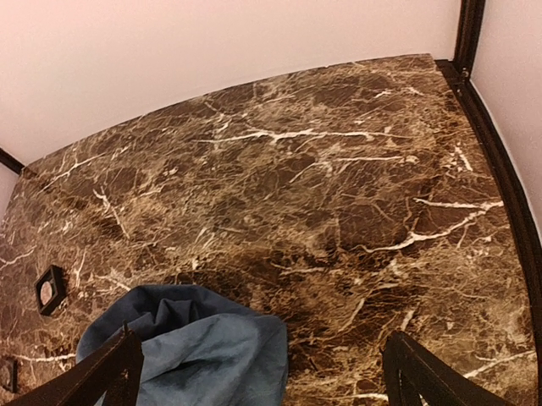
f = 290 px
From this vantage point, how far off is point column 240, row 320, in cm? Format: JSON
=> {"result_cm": 18.7}
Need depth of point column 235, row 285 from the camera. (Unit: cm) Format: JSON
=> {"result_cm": 32.6}
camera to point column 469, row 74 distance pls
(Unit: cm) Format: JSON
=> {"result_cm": 39.5}
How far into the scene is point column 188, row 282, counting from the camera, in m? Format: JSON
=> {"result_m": 0.345}
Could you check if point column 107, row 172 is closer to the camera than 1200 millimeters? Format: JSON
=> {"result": true}
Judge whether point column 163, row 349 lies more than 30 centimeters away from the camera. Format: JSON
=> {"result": false}
